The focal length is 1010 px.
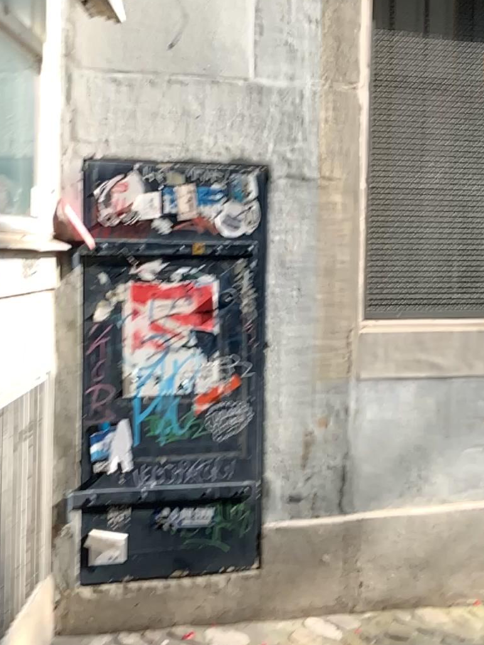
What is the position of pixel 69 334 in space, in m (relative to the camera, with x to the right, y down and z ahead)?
(-0.51, 0.04, 2.96)

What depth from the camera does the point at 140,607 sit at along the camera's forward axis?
3.05m

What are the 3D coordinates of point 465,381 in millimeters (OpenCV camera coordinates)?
(753, 197, 3437)

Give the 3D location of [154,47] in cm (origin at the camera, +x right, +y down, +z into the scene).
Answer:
(-26, -82, 295)

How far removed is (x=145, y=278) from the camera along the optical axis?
2990mm

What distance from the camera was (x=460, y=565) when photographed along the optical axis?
3461 mm

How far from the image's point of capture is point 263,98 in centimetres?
309

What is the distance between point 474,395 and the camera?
3.45 metres

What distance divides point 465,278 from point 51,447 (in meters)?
1.56

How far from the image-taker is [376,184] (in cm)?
332

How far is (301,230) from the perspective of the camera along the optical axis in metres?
3.17

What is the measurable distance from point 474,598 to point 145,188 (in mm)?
1762

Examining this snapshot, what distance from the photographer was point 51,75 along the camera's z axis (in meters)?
2.82

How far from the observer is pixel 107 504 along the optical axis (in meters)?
3.00
